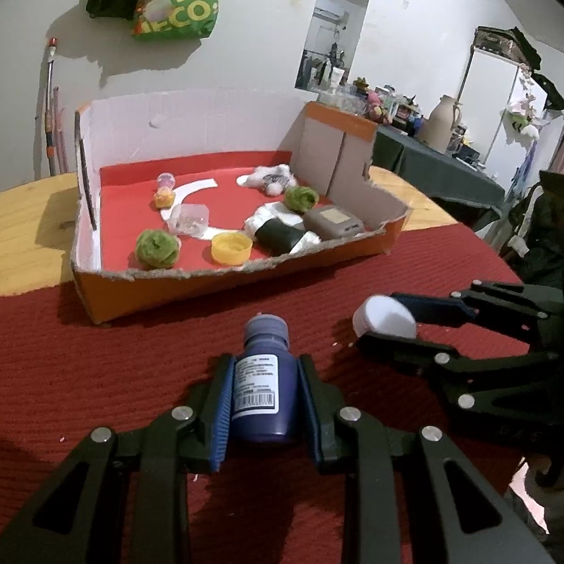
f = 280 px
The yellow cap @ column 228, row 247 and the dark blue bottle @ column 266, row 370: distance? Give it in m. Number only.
0.127
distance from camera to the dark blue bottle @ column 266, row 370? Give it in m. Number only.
0.100
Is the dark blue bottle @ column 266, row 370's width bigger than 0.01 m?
yes
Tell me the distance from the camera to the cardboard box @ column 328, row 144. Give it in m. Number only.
0.300
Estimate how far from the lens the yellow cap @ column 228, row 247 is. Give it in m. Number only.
0.207
